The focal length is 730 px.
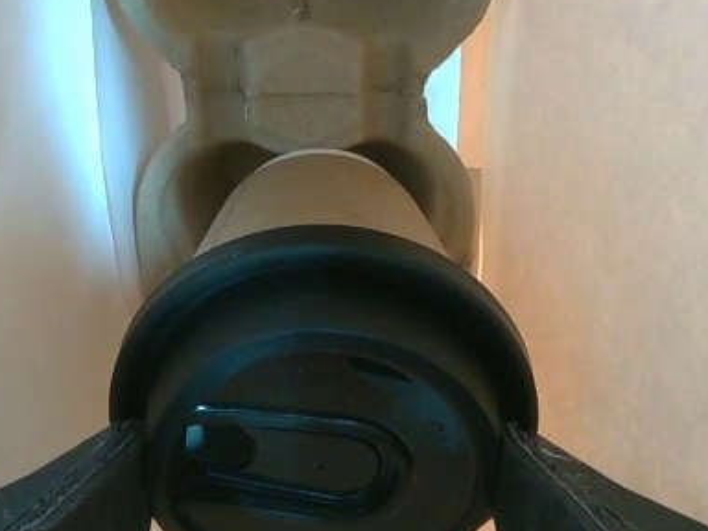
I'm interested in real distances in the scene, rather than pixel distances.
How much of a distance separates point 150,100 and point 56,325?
0.281 ft

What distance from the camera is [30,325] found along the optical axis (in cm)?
24.1

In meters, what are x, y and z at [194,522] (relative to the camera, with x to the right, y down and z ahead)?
(-0.031, 0.050, 0.137)

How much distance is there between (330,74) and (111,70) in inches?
2.98

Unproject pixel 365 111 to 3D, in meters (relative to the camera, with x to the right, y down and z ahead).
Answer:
(0.004, -0.050, 0.240)

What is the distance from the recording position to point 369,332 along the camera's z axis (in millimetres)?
125

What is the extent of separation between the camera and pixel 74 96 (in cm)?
23.8

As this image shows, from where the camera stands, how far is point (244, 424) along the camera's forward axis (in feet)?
0.431

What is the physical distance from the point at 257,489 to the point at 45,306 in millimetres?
141

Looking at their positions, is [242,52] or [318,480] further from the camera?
[242,52]

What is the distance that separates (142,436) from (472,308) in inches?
2.59

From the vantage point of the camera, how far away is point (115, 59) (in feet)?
0.806

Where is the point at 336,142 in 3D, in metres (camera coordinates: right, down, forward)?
(-0.006, -0.040, 0.241)

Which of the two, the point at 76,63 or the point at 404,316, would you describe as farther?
the point at 76,63

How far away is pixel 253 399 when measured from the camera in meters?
0.131

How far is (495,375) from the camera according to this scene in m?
0.141

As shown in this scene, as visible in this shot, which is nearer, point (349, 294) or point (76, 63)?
point (349, 294)

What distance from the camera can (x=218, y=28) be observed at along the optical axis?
0.230 meters

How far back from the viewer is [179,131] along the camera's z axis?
0.250 metres

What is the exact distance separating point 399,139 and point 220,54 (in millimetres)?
64
